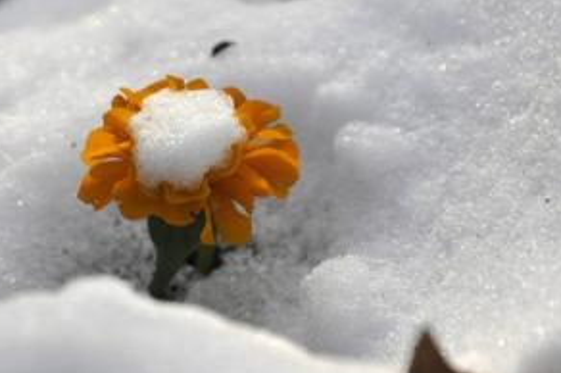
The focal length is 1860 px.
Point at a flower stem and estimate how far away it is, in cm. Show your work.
Pixel: (171, 250)
Endpoints: (154, 297), (198, 214)
Size in pixels = √((198 − 154)² + (297 − 214)²) = 94 px
True size ≈ 2.0 cm
Distance from the camera = focal length × true size ÷ size in pixels = 1860 × 2.0 ÷ 94 = 39.6 cm
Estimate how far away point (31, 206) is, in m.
0.43
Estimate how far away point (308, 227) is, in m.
0.43
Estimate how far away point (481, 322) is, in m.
0.37
